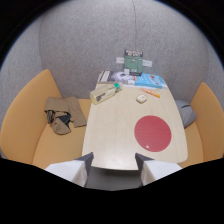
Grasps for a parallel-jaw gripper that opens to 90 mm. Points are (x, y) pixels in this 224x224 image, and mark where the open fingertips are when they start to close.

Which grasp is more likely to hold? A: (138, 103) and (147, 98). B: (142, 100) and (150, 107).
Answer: A

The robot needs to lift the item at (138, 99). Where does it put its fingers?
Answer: [[136, 95], [147, 103]]

